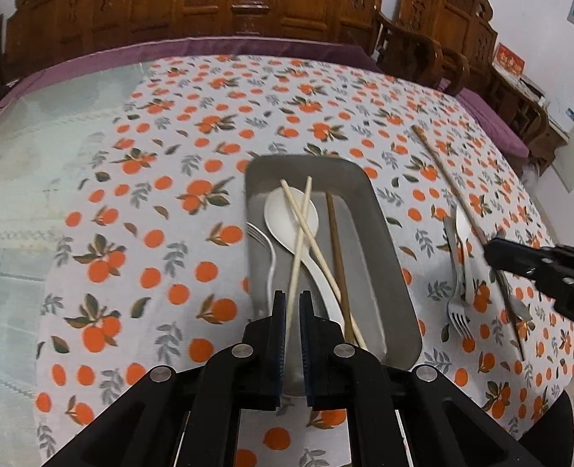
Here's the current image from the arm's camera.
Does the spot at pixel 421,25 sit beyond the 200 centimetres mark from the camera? No.
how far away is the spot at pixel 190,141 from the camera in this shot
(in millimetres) 325 millimetres.
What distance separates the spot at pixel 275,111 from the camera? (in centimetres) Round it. 39 centimetres.
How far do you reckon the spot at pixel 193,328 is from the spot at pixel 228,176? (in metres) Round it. 0.17 metres.
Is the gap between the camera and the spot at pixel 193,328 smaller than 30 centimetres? Yes.
